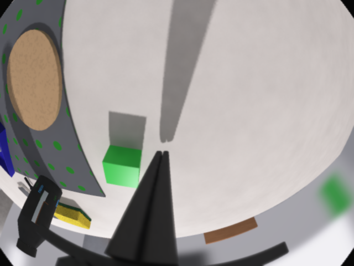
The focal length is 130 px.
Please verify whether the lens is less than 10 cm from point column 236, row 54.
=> yep
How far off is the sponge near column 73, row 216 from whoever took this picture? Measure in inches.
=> 5.8 in
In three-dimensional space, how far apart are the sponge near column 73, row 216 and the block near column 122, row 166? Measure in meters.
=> 0.202 m
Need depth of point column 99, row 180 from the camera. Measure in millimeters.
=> 121 mm
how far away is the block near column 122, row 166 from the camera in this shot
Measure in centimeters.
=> 8.4 cm
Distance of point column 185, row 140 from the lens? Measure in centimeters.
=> 10.2 cm
